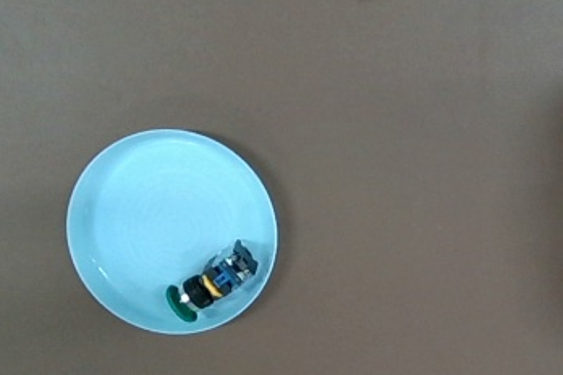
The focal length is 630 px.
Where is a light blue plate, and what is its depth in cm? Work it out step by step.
Position in the image: (164, 199)
Endpoints: (97, 156), (246, 306)
Size in pixels = sqrt((246 - 97)^2 + (306 - 156)^2) = 211 px
Real size: about 18.4 cm
Depth = focal length * real size / size in pixels = 630 * 18.4 / 211 = 54.9 cm
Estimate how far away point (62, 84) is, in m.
0.544
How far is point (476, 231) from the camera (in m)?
0.567
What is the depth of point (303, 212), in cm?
56.4
